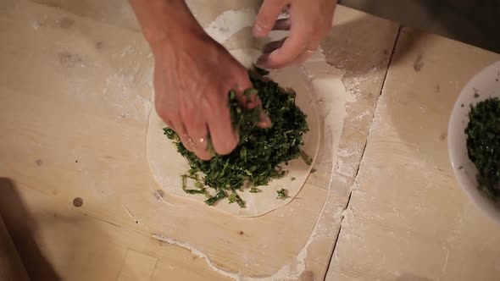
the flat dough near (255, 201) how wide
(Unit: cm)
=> 23.6 centimeters
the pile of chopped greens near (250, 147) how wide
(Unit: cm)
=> 18.2 centimeters
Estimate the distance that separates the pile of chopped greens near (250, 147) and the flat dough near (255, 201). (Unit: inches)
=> 3.6 inches
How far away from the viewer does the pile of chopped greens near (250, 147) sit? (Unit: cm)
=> 72.7 centimeters
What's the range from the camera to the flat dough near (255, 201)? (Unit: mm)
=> 776 millimeters
